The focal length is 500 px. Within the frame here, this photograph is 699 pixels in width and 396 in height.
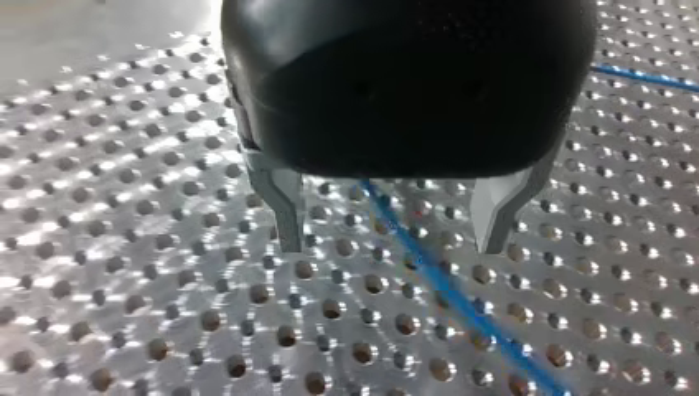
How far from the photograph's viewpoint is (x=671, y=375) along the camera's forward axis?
18.6cm

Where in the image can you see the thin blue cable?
(445, 289)

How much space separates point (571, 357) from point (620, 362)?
0.019m

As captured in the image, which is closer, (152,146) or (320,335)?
(320,335)

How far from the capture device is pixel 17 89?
9.74 inches

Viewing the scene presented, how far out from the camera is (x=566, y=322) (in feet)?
0.643

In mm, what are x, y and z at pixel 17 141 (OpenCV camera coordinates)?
(-154, -33, 229)

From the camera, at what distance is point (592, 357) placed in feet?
0.617

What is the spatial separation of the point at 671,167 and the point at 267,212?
19.8 cm

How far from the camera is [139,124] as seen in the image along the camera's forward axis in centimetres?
24.0

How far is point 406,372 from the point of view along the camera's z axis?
0.180 metres

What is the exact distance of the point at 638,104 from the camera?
0.913 ft

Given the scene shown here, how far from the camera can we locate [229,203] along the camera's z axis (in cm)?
21.7

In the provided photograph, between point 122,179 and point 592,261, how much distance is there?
20.6 centimetres

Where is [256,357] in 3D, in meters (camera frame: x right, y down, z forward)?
(-0.035, 0.051, 0.179)

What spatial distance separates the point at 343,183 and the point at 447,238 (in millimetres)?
53

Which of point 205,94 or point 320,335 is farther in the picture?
point 205,94

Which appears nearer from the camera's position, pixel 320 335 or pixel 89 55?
pixel 320 335
